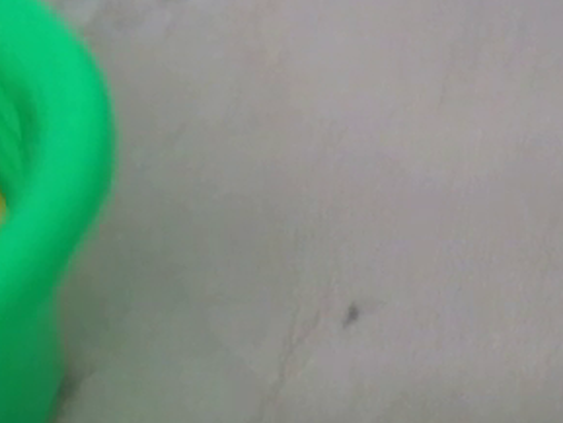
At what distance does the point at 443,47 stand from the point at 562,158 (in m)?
0.08

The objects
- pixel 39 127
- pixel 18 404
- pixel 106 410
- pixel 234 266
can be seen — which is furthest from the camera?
pixel 234 266

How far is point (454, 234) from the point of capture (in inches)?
10.05

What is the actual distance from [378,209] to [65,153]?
5.54 inches

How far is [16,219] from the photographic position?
135mm

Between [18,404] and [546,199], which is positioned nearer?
[18,404]

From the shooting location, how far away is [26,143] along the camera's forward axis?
17.3 cm

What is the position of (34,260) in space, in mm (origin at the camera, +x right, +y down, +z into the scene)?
(-43, 8, 130)

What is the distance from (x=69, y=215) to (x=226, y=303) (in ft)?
0.35

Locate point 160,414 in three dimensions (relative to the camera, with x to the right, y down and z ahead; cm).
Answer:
(-3.4, 5.7, 21.2)

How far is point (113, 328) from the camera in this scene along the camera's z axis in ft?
0.77

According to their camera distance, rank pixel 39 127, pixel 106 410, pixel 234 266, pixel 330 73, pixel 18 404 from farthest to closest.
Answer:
pixel 330 73, pixel 234 266, pixel 106 410, pixel 18 404, pixel 39 127

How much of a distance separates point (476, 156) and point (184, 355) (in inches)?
5.12

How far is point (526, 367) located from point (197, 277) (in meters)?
0.10

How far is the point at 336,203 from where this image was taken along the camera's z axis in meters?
0.27

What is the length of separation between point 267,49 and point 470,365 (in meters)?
0.17

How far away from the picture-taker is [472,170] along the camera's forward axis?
277 mm

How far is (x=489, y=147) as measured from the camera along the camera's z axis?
0.937 feet

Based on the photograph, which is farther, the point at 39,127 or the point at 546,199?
the point at 546,199

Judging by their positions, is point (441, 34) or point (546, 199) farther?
point (441, 34)

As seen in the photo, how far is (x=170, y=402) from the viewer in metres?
0.21

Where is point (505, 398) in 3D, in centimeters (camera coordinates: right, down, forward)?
(6.2, 5.2, 21.0)

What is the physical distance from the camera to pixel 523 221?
25.8 centimetres
